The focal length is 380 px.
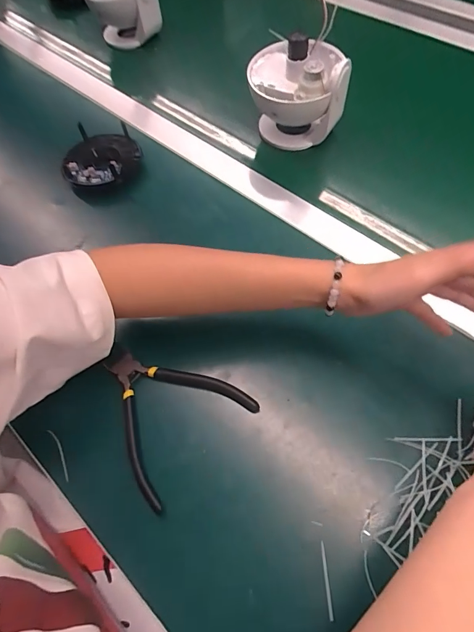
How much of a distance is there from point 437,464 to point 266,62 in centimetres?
49.8

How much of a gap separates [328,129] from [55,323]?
15.89 inches

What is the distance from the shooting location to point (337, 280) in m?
0.265

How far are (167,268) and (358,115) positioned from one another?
0.555 meters

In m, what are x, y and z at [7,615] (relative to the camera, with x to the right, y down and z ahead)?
(-0.116, 0.151, 0.190)

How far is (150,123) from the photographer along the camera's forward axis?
57.8 cm

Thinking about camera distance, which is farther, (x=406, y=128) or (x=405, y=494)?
(x=406, y=128)

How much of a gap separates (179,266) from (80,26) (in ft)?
2.221

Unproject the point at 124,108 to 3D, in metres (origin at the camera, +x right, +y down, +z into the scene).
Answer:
(-0.175, -0.323, 0.586)

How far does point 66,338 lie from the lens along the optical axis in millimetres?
271

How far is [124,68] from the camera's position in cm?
70.8

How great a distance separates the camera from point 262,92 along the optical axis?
1.480 ft

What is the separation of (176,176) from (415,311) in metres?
0.331

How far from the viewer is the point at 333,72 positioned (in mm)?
420

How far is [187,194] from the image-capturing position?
47.7 centimetres

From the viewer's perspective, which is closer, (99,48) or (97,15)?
(97,15)

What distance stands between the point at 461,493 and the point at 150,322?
296 mm

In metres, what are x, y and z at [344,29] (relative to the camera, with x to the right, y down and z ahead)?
(0.177, -0.472, 0.619)

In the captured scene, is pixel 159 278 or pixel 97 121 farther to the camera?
pixel 97 121

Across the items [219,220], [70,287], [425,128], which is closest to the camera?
[70,287]

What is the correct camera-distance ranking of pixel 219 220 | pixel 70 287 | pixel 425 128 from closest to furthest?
pixel 70 287 < pixel 219 220 < pixel 425 128

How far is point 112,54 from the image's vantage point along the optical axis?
2.220 feet

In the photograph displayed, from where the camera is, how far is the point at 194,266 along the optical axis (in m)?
0.292
